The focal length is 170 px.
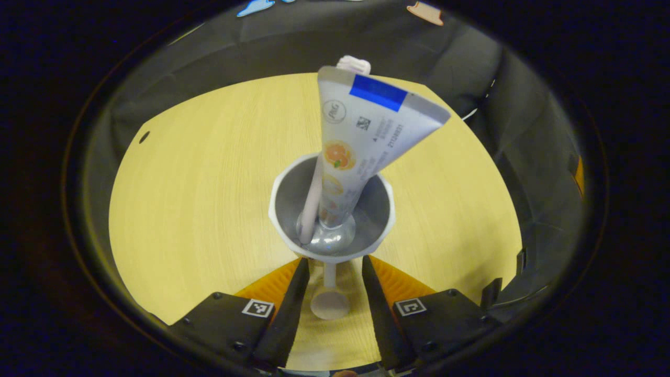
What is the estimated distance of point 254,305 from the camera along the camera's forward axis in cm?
5.8

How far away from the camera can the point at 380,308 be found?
70mm

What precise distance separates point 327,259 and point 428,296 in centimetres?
6.5

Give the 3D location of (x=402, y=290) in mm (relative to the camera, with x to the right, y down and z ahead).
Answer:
(41, 67, 78)

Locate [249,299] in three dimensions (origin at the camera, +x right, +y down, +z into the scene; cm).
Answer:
(-4.4, 6.3, 6.2)

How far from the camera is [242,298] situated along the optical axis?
0.061 meters

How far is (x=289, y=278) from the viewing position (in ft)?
0.329

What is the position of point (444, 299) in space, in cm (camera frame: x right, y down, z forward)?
(5.8, 6.3, 5.5)

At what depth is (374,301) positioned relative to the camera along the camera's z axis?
84 mm

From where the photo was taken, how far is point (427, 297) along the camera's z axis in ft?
0.198

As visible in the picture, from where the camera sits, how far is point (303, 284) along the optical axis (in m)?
0.111

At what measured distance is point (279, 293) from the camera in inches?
3.11

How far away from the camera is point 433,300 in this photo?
0.056 meters
